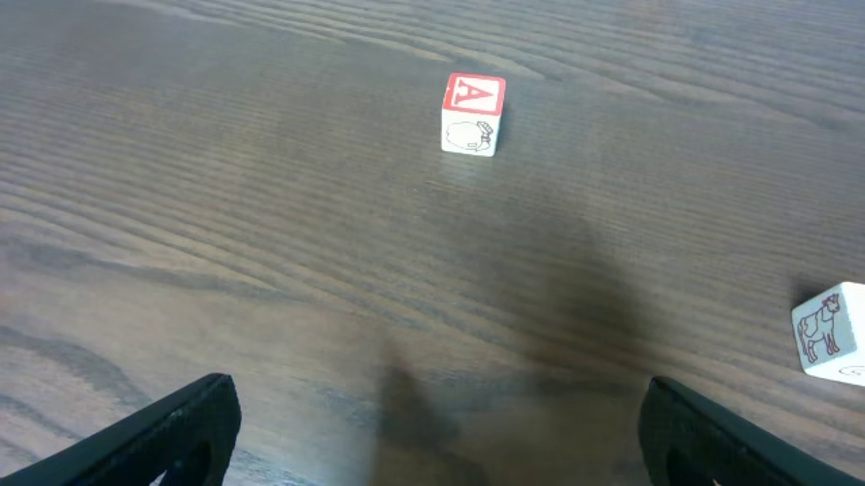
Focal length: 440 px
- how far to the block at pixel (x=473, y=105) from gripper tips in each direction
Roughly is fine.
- 2 centimetres right, 4 centimetres up and 16 centimetres forward
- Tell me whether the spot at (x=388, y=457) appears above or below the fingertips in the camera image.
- below
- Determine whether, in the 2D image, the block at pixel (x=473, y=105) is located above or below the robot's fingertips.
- above
